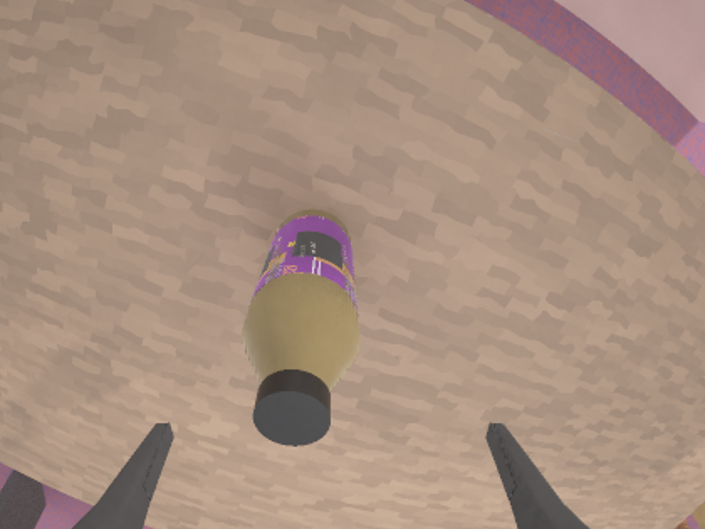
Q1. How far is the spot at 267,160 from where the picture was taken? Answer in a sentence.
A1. In this image, the depth of the spot at 267,160 is roughly 28.9cm.

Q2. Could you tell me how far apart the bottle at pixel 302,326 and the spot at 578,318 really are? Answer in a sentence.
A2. A straight line from the bottle at pixel 302,326 to the spot at 578,318 would be 28.3cm long.

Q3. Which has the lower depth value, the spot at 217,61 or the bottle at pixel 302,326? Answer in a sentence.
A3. Comparing how far the spot at 217,61 and the bottle at pixel 302,326 are from the camera, the nearer is the bottle at pixel 302,326.

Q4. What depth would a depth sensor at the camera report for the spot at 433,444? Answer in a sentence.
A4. The picture puts the spot at 433,444 at a depth of 40.8cm.

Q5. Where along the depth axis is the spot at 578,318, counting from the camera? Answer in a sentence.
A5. The spot at 578,318 is at a depth of 35.1cm.

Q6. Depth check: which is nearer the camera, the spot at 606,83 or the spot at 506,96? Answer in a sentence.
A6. Of the spot at 606,83 and the spot at 506,96, the one in front from the camera's view is the spot at 506,96.

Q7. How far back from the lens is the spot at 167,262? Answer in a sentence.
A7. From the lens, the spot at 167,262 is about 31.6cm away.

